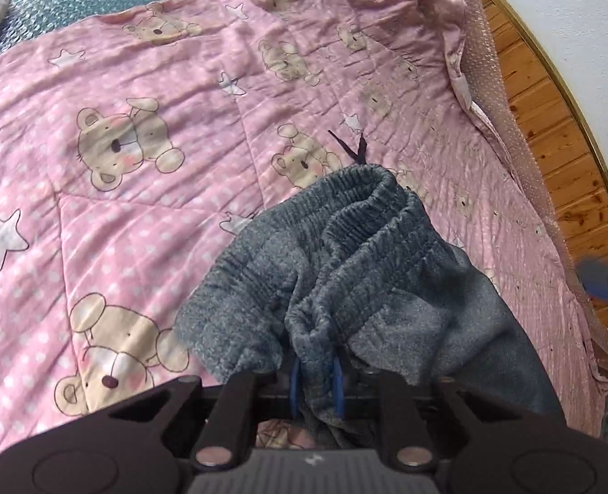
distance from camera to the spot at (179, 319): 143 mm
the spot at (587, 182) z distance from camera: 527 mm
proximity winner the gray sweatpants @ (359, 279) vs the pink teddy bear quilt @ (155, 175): The gray sweatpants
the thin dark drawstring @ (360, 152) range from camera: 293 mm
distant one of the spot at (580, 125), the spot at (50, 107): The spot at (580, 125)
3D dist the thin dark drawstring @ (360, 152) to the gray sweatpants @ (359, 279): 180 mm
